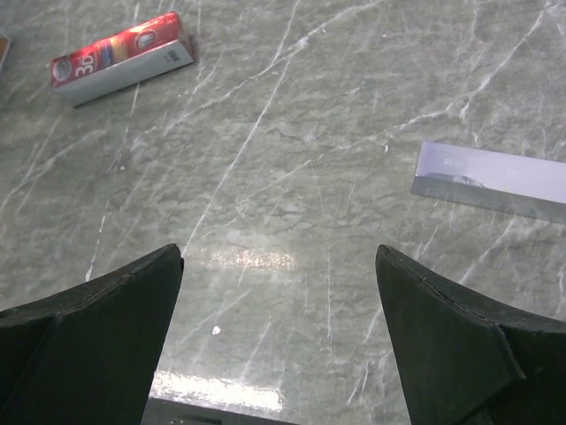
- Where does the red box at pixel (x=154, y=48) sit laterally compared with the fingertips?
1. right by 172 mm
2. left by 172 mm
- 2
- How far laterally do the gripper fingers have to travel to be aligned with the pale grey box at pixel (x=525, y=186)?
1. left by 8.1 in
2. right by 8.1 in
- 2
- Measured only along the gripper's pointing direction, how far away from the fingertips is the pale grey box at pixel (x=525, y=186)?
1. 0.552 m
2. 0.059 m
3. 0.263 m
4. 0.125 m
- 4
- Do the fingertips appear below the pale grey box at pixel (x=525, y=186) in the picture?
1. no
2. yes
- 2
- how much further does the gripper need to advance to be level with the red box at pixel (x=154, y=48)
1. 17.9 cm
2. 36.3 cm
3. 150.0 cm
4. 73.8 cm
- 2
